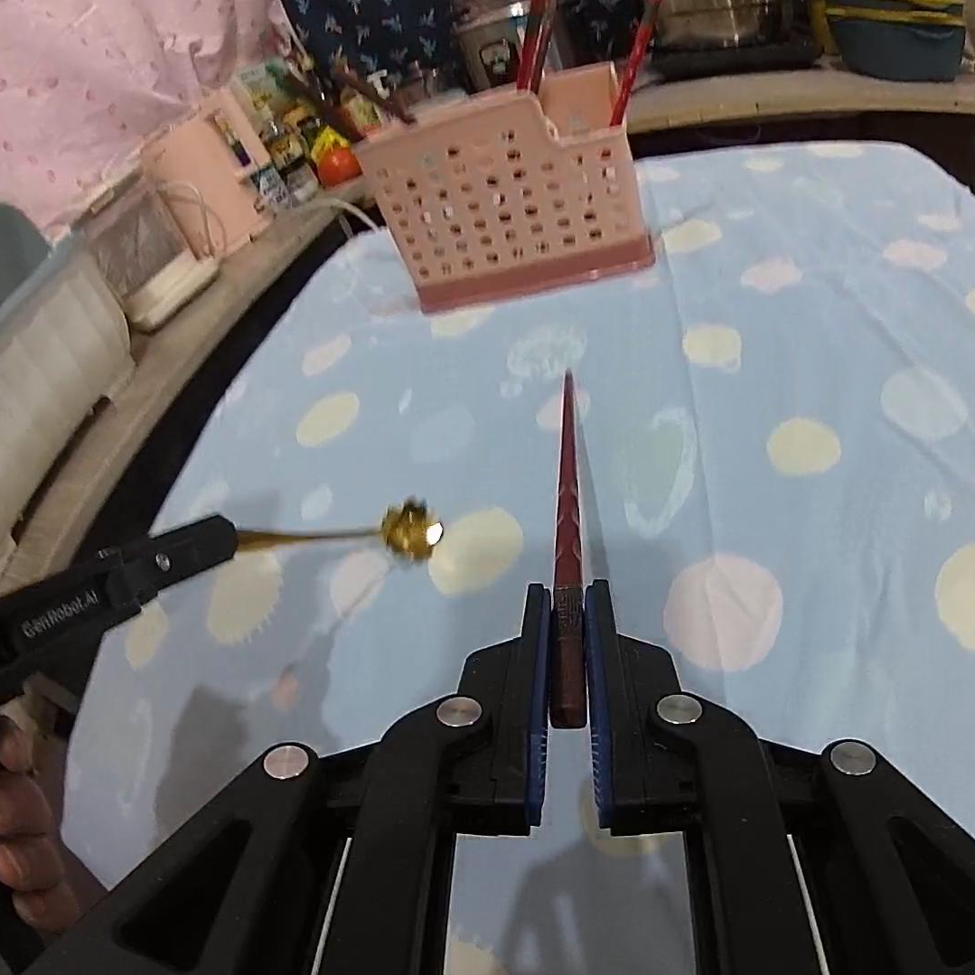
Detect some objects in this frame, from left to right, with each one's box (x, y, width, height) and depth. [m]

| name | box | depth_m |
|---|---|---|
| clear plastic container | [76, 172, 115, 133] | 0.634 |
| red tomato | [316, 147, 46, 41] | 0.818 |
| pink plastic basket | [355, 64, 298, 248] | 0.343 |

